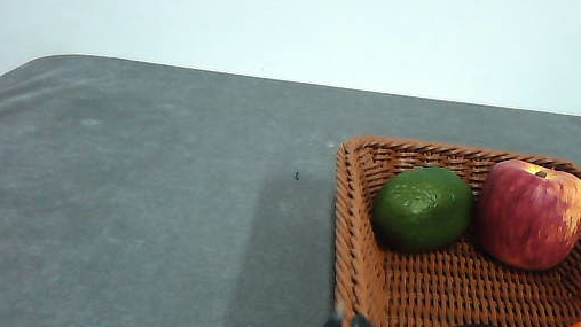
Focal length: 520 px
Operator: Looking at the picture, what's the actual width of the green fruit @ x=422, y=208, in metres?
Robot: 0.073
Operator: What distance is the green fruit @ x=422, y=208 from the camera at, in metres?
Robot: 0.341
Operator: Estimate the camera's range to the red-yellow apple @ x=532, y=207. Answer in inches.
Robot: 13.2
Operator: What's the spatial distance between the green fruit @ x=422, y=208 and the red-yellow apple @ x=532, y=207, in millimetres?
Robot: 70
